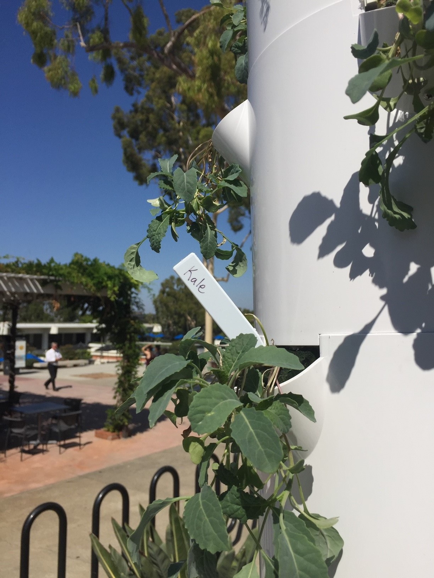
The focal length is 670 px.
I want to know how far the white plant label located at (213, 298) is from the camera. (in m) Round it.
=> 0.62 m.
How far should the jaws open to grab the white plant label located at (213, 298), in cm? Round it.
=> 2 cm.
